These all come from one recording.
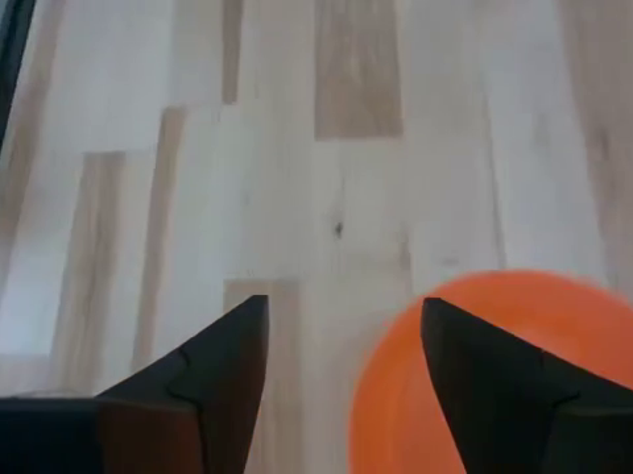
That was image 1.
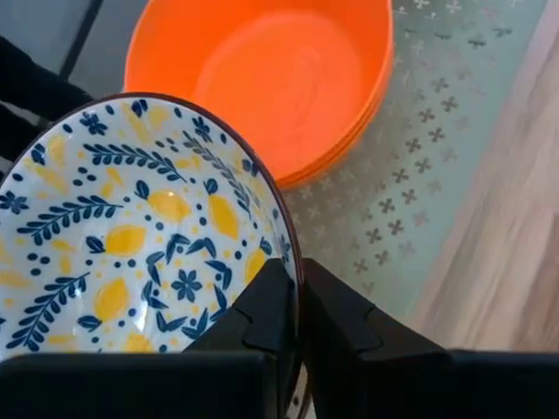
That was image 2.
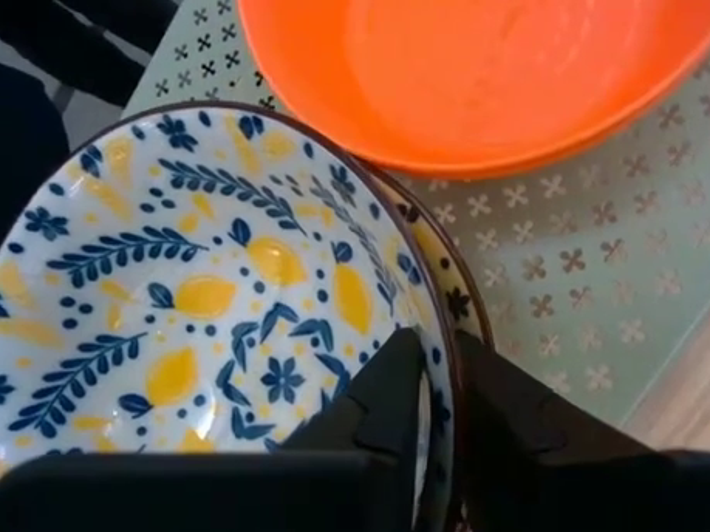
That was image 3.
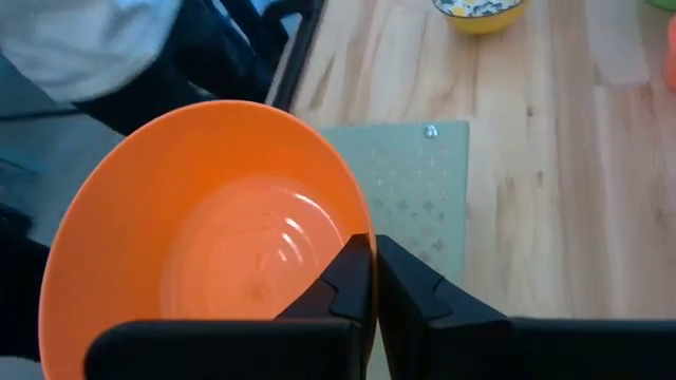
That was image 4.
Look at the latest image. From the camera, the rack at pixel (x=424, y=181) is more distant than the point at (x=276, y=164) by 7.4 cm.
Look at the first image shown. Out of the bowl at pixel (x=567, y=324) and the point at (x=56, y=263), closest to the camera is the bowl at pixel (x=567, y=324).
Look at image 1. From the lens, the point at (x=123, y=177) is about 23.3 cm away.
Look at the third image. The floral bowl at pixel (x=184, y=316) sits 14.9 cm from the camera.
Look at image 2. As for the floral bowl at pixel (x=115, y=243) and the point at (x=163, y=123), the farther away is the floral bowl at pixel (x=115, y=243).
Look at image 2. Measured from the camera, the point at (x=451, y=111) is 31.7 cm away.
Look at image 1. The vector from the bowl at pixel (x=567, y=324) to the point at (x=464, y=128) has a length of 10.6 cm.
